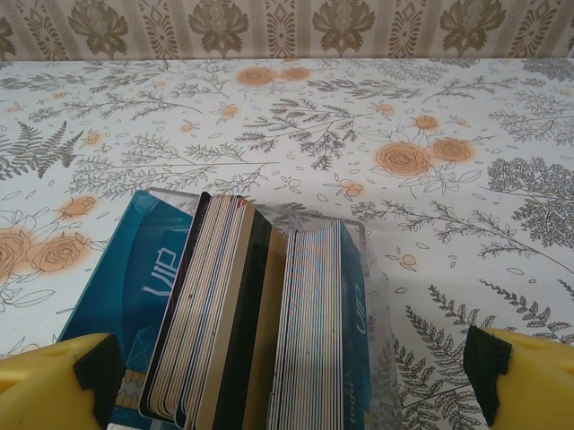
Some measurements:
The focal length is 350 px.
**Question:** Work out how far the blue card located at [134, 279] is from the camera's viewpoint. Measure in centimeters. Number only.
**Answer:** 12.9

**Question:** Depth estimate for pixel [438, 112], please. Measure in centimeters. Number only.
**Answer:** 30.7

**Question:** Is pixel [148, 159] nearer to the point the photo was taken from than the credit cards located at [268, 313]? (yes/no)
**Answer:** No

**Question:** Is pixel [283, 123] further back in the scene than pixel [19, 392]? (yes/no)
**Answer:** Yes

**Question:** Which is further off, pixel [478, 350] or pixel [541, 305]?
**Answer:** pixel [541, 305]

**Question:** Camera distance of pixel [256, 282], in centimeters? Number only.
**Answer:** 12.8

